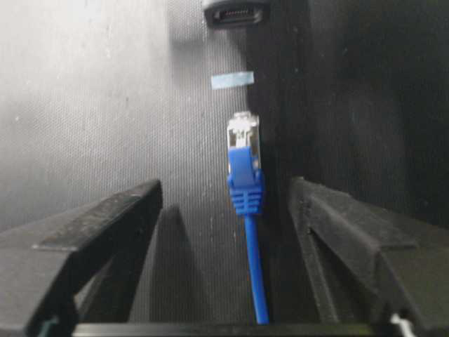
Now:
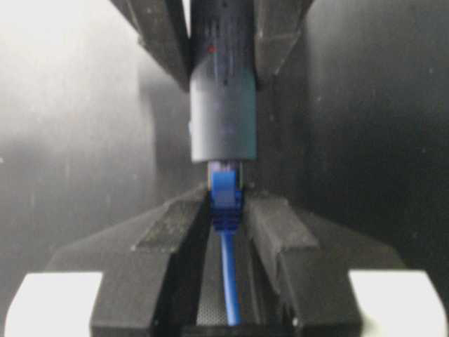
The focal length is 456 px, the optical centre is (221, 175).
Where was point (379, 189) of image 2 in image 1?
[411, 118]
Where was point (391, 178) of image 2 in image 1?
[425, 106]
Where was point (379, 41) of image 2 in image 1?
out of view
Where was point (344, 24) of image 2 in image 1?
out of view
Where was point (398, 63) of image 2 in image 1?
out of view
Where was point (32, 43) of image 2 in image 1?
out of view
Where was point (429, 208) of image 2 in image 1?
out of view
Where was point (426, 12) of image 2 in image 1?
out of view
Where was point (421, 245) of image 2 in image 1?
out of view
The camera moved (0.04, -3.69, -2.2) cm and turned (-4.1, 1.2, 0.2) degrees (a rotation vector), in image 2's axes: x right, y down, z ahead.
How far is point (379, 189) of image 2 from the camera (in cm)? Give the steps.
Same point in image 1: (411, 118)
Lens distortion: small
Corrected for the turn = (411, 118) rotated by (4.1, -1.2, -0.2) degrees = (402, 84)
Parallax in y = 84 - 189 = -105 px
Pixels from centre = 84 - 175 = -91 px
Depth = (focal length · move down - pixels from centre · move ahead) / parallax = (456 · (-3.69) - (-91) · (-2.2)) / (-105) = (-1682.64 - 200.2) / (-105) = -1882.84 / (-105) = 17.9 cm
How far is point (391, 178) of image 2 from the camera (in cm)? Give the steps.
Same point in image 1: (425, 106)
Lens distortion: small
Corrected for the turn = (425, 106) rotated by (4.1, -1.2, -0.2) degrees = (416, 72)
Parallax in y = 72 - 178 = -106 px
Pixels from centre = 72 - 175 = -103 px
Depth = (focal length · move down - pixels from centre · move ahead) / parallax = (456 · (-3.69) - (-103) · (-2.2)) / (-106) = (-1682.64 - 226.6) / (-106) = -1909.24 / (-106) = 18.0 cm
